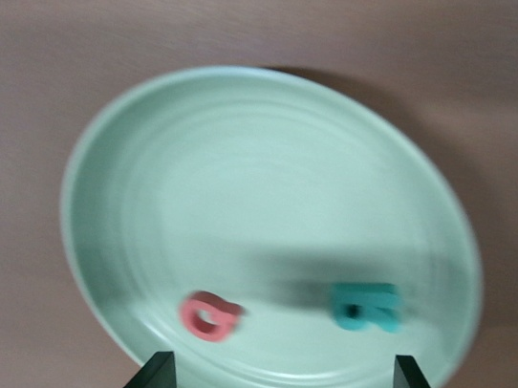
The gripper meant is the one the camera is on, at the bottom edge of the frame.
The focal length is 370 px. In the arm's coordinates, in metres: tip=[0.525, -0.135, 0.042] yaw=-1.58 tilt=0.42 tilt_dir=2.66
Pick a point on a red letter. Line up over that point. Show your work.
Red letter: pixel (210, 316)
Where the gripper would land: (305, 311)
Gap right in the picture ≈ -0.054 m
Gap up in the picture ≈ -0.006 m
Picture right, in the arm's axes = (cos(yaw), sin(yaw)) = (cos(-1.58), sin(-1.58)) = (-0.009, -1.000)
Picture up, in the arm's axes = (-sin(yaw), cos(yaw)) = (1.000, -0.009)
Move = gap right · picture right + gap up · picture up = -0.054 · (-0.009, -1.000) + (-0.006) · (1.000, -0.009) = (-0.006, 0.054) m
Target = tip + move = (0.525, -0.135) + (-0.006, 0.054) = (0.519, -0.081) m
Length of the move = √((-0.006)² + 0.054²) = 0.054 m
Lined up before the move (within 0.02 m)? 0.054 ≥ 0.02, so no
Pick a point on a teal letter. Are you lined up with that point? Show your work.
Teal letter: pixel (365, 307)
Where the gripper would land: (305, 311)
Gap right in the picture ≈ 0.032 m
Gap up in the picture ≈ 0.013 m
Picture right, in the arm's axes = (cos(yaw), sin(yaw)) = (cos(-1.58), sin(-1.58)) = (-0.009, -1.000)
Picture up, in the arm's axes = (-sin(yaw), cos(yaw)) = (1.000, -0.009)
Move = gap right · picture right + gap up · picture up = 0.032 · (-0.009, -1.000) + 0.013 · (1.000, -0.009) = (0.013, -0.032) m
Target = tip + move = (0.525, -0.135) + (0.013, -0.032) = (0.538, -0.167) m
Length of the move = √(0.013² + (-0.032)²) = 0.035 m
Lined up (within 0.02 m)? 0.035 ≥ 0.02, so no
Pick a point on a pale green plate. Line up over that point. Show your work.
Pale green plate: pixel (240, 171)
Where the gripper would land: (305, 311)
Gap right in the picture ≈ -0.030 m
Gap up in the picture ≈ 0.078 m
Picture right, in the arm's axes = (cos(yaw), sin(yaw)) = (cos(-1.58), sin(-1.58)) = (-0.009, -1.000)
Picture up, in the arm's axes = (-sin(yaw), cos(yaw)) = (1.000, -0.009)
Move = gap right · picture right + gap up · picture up = -0.030 · (-0.009, -1.000) + 0.078 · (1.000, -0.009) = (0.078, 0.029) m
Target = tip + move = (0.525, -0.135) + (0.078, 0.029) = (0.603, -0.106) m
Length of the move = √(0.078² + 0.029²) = 0.083 m
Lined up before the move (within 0.02 m)? 0.083 ≥ 0.02, so no
